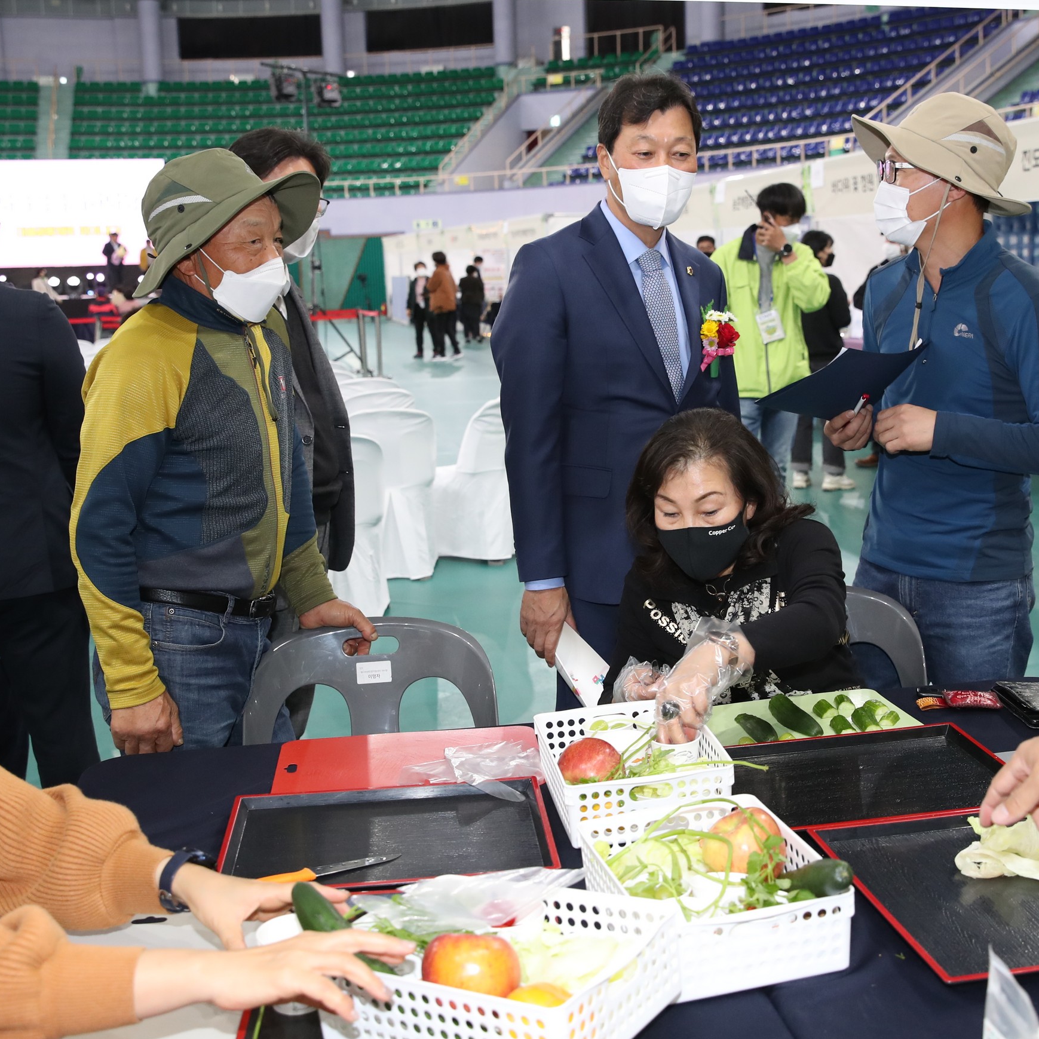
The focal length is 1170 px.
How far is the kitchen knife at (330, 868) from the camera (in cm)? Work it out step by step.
Edges: (262, 881), (399, 856)
Actual size across the line of sight ≈ 15.9 cm
Size in pixels = √((399 − 262)² + (881 − 856)²) = 139 px
Depth = focal length × actual size / size in pixels = 1170 × 15.9 / 139 = 133.8 cm
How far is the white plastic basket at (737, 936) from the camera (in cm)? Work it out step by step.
Edges: (589, 890), (854, 892)
Actual size across the line of sight ≈ 25.4 cm
Size in pixels = √((854 − 589)² + (892 − 890)²) = 265 px
Depth = focal length × actual size / size in pixels = 1170 × 25.4 / 265 = 112.1 cm
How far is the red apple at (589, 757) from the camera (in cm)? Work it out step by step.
Edges: (558, 760), (621, 760)
Actual size across the line of sight ≈ 7.8 cm
Size in pixels = 621 − 558 = 63 px
Depth = focal length × actual size / size in pixels = 1170 × 7.8 / 63 = 144.9 cm
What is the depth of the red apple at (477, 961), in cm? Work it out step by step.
Edges: (424, 951), (520, 970)
Actual size across the line of sight ≈ 8.2 cm
Size in pixels = √((520 − 424)² + (970 − 951)²) = 98 px
Depth = focal length × actual size / size in pixels = 1170 × 8.2 / 98 = 97.9 cm
